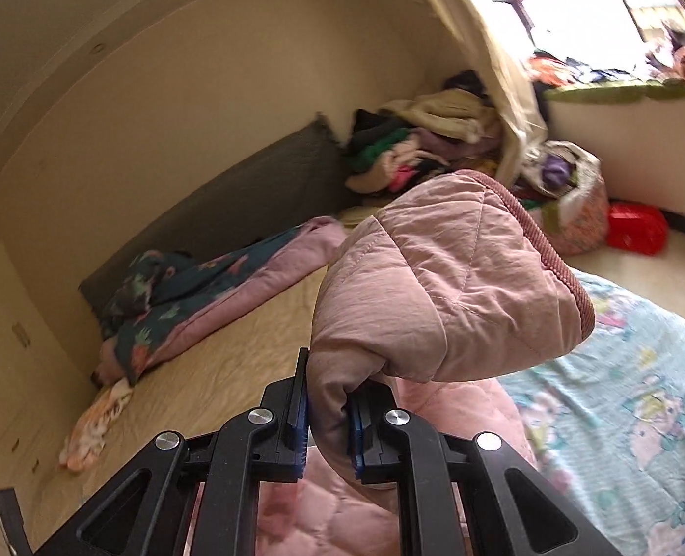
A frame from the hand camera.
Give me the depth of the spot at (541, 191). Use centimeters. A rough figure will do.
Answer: Roughly 106 centimeters from the viewpoint.
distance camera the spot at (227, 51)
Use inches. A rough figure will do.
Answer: Maybe 65 inches.
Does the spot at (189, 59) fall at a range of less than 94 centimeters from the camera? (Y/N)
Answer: N.
